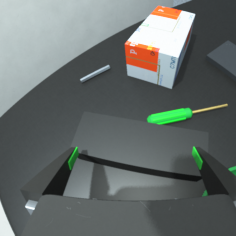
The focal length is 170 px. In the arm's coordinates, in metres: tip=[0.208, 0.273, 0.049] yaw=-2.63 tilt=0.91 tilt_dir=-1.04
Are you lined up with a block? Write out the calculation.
Block: at (139, 146)
Spot straight below the gripper: (135, 155)
Offset right in the picture ≈ 0.004 m
Offset up in the picture ≈ 0.009 m
Picture right, in the arm's axes = (cos(yaw), sin(yaw)) = (cos(-2.63), sin(-2.63)) = (-0.872, -0.490)
Picture up, in the arm's axes = (-sin(yaw), cos(yaw)) = (0.490, -0.872)
Move = offset right * picture right + offset up * picture up = 0.004 * (-0.872, -0.490) + 0.009 * (0.490, -0.872) = (0.001, -0.010) m
Goal = tip + move = (0.208, 0.273) + (0.001, -0.010) = (0.209, 0.263) m
Length of the move = sqrt(0.001^2 + (-0.010)^2) = 0.010 m
Lined up (within 0.02 m)? 0.010 < 0.02, so yes
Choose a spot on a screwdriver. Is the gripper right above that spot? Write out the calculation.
Screwdriver: at (176, 115)
Spot straight below the gripper: (135, 155)
Offset right in the picture ≈ 0.044 m
Offset up in the picture ≈ 0.048 m
Picture right, in the arm's axes = (cos(yaw), sin(yaw)) = (cos(-2.63), sin(-2.63)) = (-0.872, -0.490)
Picture up, in the arm's axes = (-sin(yaw), cos(yaw)) = (0.490, -0.872)
Move = offset right * picture right + offset up * picture up = 0.044 * (-0.872, -0.490) + 0.048 * (0.490, -0.872) = (-0.015, -0.063) m
Goal = tip + move = (0.208, 0.273) + (-0.015, -0.063) = (0.193, 0.210) m
Length of the move = sqrt((-0.015)^2 + (-0.063)^2) = 0.065 m
Lined up (within 0.02 m)? 0.065 >= 0.02, so no
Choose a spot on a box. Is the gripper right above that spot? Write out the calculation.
Box: at (159, 46)
Spot straight below the gripper: (135, 155)
Offset right in the picture ≈ 0.027 m
Offset up in the picture ≈ 0.112 m
Picture right, in the arm's axes = (cos(yaw), sin(yaw)) = (cos(-2.63), sin(-2.63)) = (-0.872, -0.490)
Picture up, in the arm's axes = (-sin(yaw), cos(yaw)) = (0.490, -0.872)
Move = offset right * picture right + offset up * picture up = 0.027 * (-0.872, -0.490) + 0.112 * (0.490, -0.872) = (0.031, -0.111) m
Goal = tip + move = (0.208, 0.273) + (0.031, -0.111) = (0.239, 0.162) m
Length of the move = sqrt(0.031^2 + (-0.111)^2) = 0.115 m
Lined up (within 0.02 m)? 0.115 >= 0.02, so no
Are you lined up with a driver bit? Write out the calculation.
Driver bit: at (95, 73)
Spot straight below the gripper: (135, 155)
Offset right in the picture ≈ -0.055 m
Offset up in the picture ≈ 0.120 m
Picture right, in the arm's axes = (cos(yaw), sin(yaw)) = (cos(-2.63), sin(-2.63)) = (-0.872, -0.490)
Picture up, in the arm's axes = (-sin(yaw), cos(yaw)) = (0.490, -0.872)
Move = offset right * picture right + offset up * picture up = -0.055 * (-0.872, -0.490) + 0.120 * (0.490, -0.872) = (0.107, -0.078) m
Goal = tip + move = (0.208, 0.273) + (0.107, -0.078) = (0.315, 0.195) m
Length of the move = sqrt(0.107^2 + (-0.078)^2) = 0.132 m
Lined up (within 0.02 m)? 0.132 >= 0.02, so no
